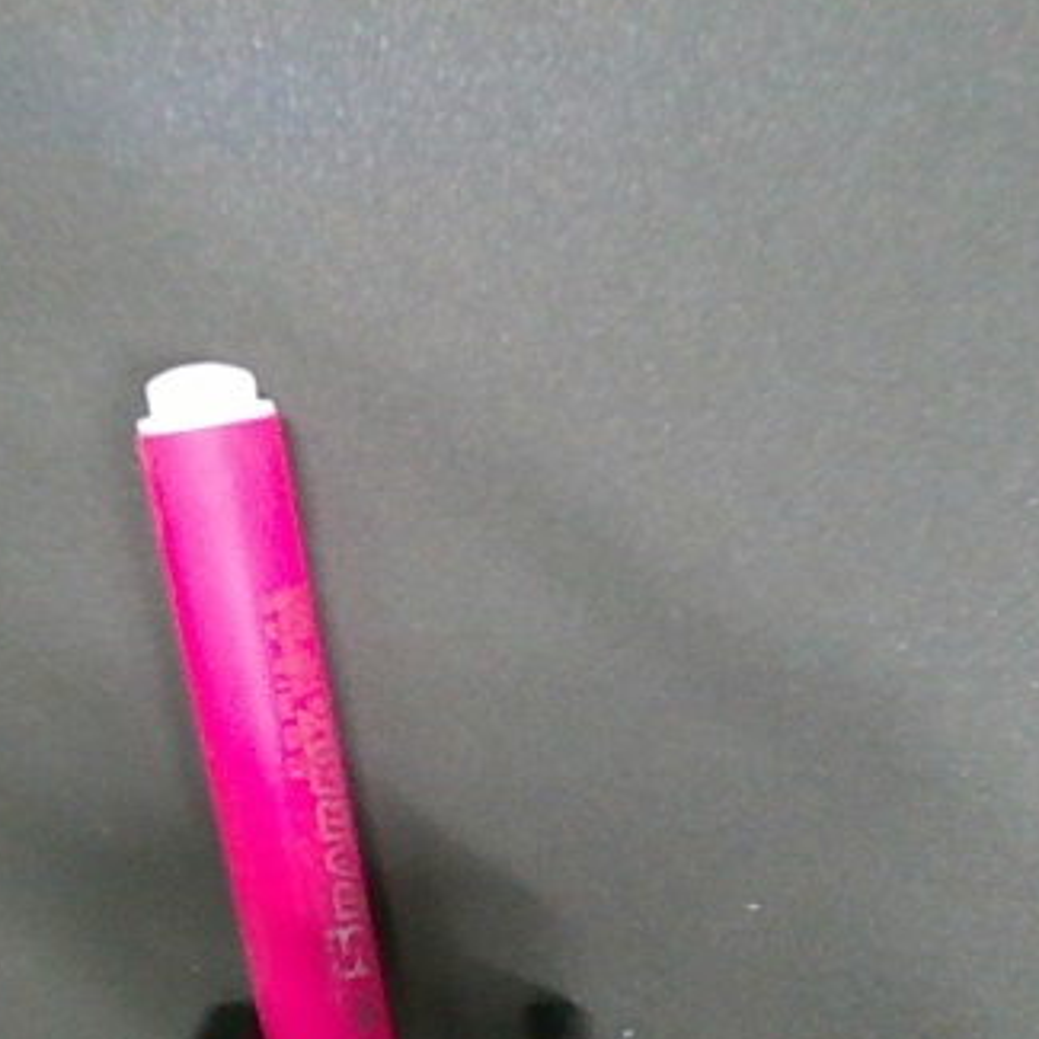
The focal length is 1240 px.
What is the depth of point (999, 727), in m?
0.145
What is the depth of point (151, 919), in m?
0.155
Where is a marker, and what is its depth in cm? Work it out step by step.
Pixel: (215, 458)
Opposite edges: (237, 905), (362, 878)
Span in the image = √((362 - 237)² + (905 - 878)²) = 128 px
Actual span ≈ 1.4 cm
Depth = focal length × actual span / span in the image = 1240 × 1.4 / 128 = 13.6 cm
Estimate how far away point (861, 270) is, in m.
0.135
